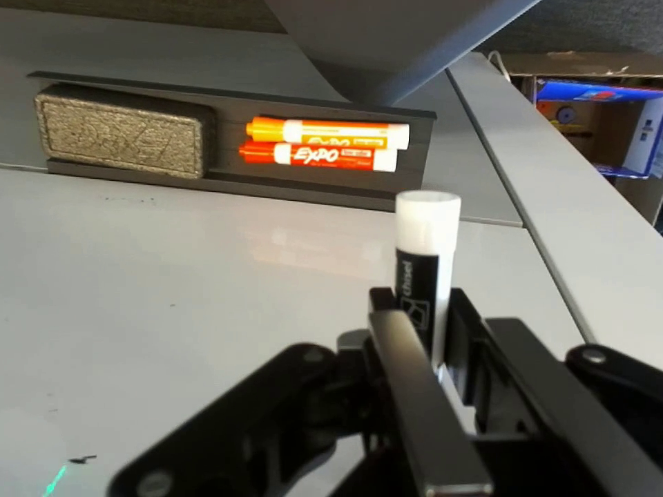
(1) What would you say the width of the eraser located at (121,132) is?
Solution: Approximately 5.8 cm
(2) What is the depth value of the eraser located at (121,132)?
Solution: Approximately 38.3 cm
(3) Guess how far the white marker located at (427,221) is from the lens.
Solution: Approximately 14.0 cm
